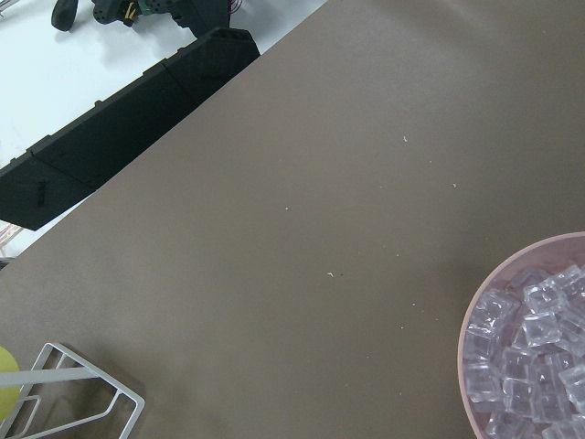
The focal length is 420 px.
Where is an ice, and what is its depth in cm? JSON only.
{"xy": [541, 326], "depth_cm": 33.1}
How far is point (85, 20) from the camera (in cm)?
73.6
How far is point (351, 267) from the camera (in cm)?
43.3
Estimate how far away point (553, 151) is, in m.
0.424
